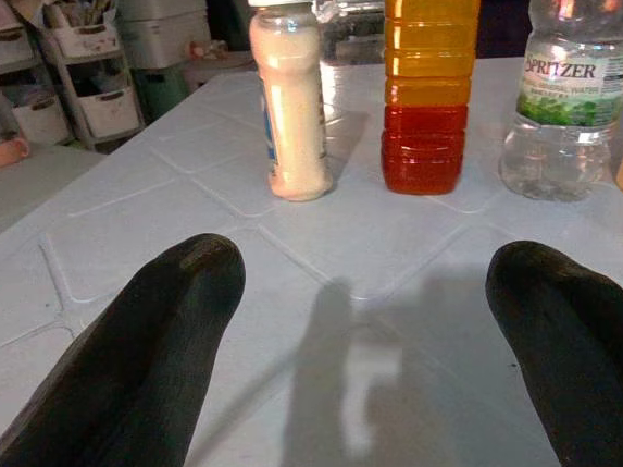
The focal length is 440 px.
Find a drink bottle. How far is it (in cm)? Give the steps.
Location: (432, 80)
Edges: (384, 82), (470, 84)
Size in pixels = √((470 − 384)² + (84 − 82)²) = 86 px
True size ≈ 5.2 cm
Depth = focal length × true size / size in pixels = 440 × 5.2 / 86 = 26.6 cm
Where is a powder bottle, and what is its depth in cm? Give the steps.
Location: (289, 90)
Edges: (262, 87), (321, 82)
Size in pixels = √((321 − 262)² + (87 − 82)²) = 59 px
True size ≈ 3.6 cm
Depth = focal length × true size / size in pixels = 440 × 3.6 / 59 = 26.8 cm
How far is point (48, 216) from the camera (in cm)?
30.9
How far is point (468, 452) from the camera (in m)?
0.14
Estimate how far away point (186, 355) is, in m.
0.07
